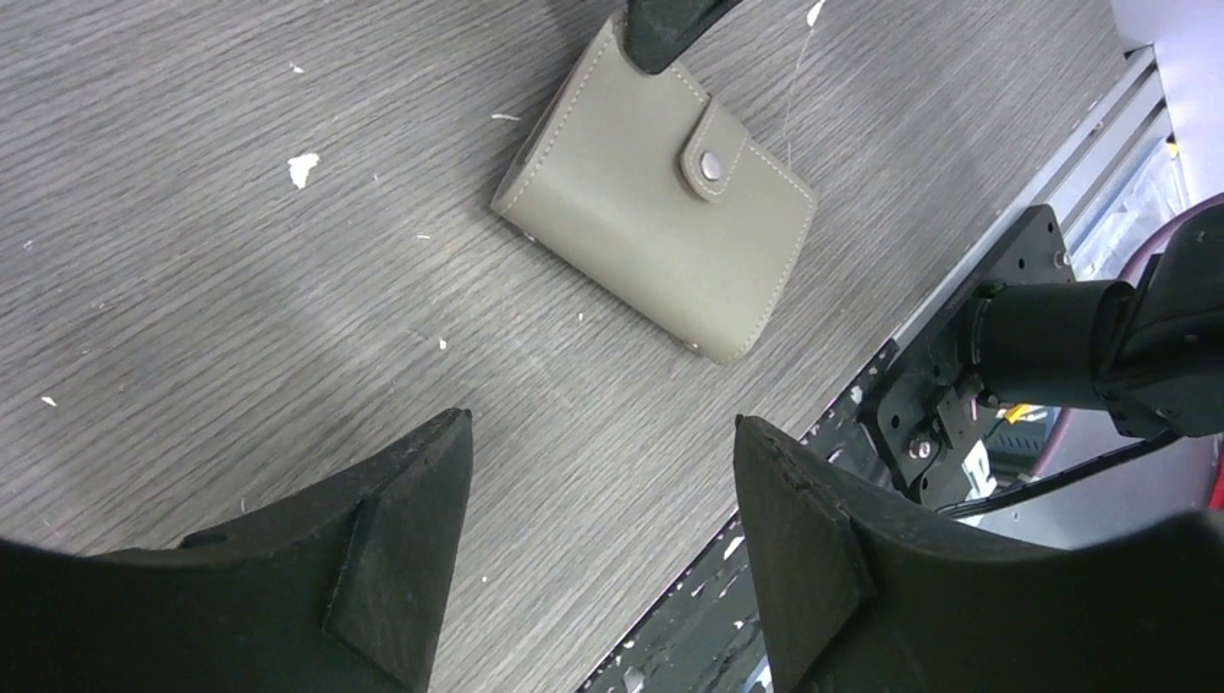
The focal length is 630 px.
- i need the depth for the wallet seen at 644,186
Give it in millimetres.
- 196 millimetres
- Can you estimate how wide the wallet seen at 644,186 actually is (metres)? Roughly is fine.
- 0.07 metres
